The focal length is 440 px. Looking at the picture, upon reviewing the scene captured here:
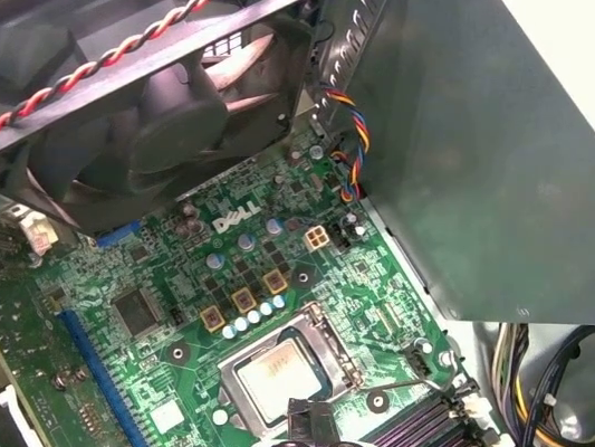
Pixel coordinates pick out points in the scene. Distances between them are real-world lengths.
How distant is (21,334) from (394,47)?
0.18 meters

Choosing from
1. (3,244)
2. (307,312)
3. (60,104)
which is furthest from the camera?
(307,312)

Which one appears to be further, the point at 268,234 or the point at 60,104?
the point at 268,234

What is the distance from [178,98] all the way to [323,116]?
0.14 metres

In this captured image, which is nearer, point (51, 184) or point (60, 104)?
point (60, 104)

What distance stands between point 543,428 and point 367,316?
10.6cm

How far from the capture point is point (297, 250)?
238mm

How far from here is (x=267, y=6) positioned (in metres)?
0.10

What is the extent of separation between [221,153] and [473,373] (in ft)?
0.60

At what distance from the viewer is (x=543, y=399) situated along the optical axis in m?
0.22

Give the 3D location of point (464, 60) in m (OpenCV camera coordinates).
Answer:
(0.051, -0.049, 0.136)

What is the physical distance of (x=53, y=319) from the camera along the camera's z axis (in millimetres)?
196

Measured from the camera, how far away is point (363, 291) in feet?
0.78

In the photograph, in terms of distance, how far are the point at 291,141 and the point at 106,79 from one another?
0.521 feet

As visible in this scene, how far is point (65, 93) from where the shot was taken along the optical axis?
92mm

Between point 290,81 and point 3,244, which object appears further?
point 3,244

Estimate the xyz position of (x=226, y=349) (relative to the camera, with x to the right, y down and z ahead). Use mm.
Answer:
(-37, 65, 223)

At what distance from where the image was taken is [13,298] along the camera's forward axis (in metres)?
0.17

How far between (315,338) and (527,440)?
0.386ft

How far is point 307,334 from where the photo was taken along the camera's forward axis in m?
0.23

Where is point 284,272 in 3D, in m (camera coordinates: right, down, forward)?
(-0.007, 0.026, 0.234)

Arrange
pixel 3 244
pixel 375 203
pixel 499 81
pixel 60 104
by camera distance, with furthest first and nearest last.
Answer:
pixel 375 203, pixel 3 244, pixel 499 81, pixel 60 104

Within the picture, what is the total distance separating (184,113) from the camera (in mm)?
129
